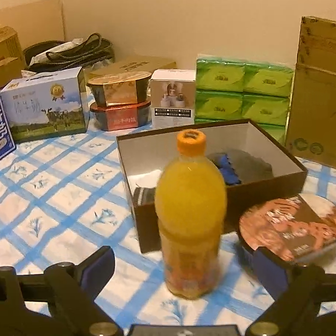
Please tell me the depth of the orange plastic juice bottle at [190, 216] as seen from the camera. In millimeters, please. I'd say 311 millimeters.
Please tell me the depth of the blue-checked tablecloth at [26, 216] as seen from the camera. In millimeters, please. I'd say 555 millimeters.
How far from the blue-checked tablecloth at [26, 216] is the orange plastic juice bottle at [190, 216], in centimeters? The distance is about 44.4 centimeters.
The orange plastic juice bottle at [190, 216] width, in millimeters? About 85 millimeters.
